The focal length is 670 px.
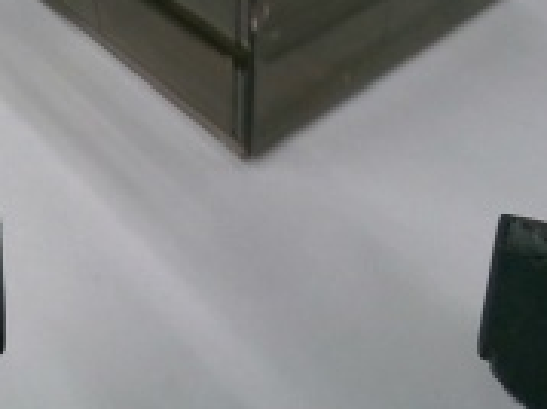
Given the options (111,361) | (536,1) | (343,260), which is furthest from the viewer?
(536,1)

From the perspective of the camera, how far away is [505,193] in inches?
7.83

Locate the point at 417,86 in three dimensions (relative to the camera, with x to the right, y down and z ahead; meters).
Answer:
(0.046, -0.039, 0.227)

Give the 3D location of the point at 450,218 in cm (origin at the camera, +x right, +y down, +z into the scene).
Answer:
(4.8, 0.4, 19.2)

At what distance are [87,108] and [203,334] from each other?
3.62 inches

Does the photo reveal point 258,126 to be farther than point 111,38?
No

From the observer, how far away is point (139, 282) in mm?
173

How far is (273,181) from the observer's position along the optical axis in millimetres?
198

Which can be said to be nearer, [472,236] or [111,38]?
[472,236]

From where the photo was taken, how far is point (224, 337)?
6.50 inches

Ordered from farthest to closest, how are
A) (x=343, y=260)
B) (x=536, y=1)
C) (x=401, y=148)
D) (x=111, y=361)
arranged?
(x=536, y=1)
(x=401, y=148)
(x=343, y=260)
(x=111, y=361)

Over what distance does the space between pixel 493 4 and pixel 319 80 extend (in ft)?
0.306

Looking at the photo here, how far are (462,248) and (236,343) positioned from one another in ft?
0.219

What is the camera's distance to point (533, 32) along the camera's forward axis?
247 millimetres

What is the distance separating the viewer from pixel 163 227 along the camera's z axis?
0.607 feet

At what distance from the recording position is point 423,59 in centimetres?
23.5

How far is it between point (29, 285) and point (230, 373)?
59mm

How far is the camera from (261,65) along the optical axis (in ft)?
0.573

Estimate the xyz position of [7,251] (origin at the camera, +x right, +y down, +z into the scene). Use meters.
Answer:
(-0.074, 0.013, 0.177)

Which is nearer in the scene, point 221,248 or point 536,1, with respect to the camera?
point 221,248

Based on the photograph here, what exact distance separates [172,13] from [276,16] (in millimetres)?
35

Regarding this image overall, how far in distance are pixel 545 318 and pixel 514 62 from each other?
16.4cm

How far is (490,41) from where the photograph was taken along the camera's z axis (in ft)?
0.796
